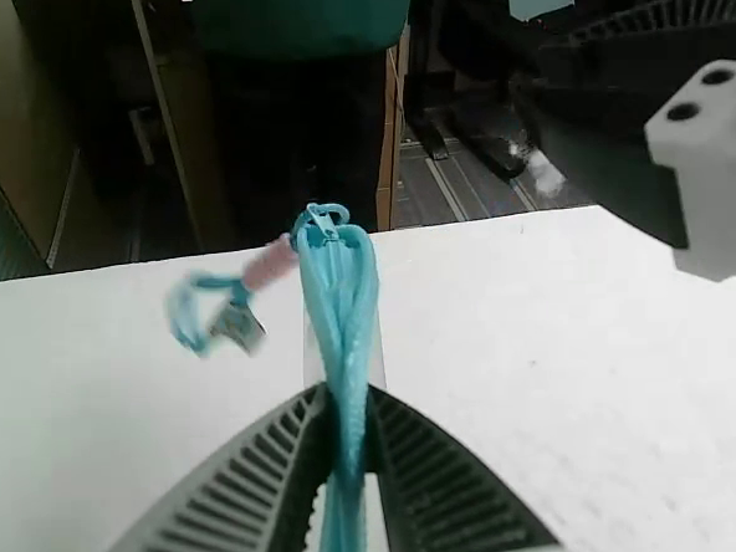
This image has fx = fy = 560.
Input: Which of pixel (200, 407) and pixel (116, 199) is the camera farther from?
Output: pixel (116, 199)
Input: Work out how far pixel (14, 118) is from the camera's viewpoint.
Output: about 119.7 cm
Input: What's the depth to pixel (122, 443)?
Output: about 40.7 cm
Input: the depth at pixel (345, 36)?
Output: about 104.8 cm
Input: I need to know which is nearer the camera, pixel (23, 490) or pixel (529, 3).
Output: pixel (23, 490)
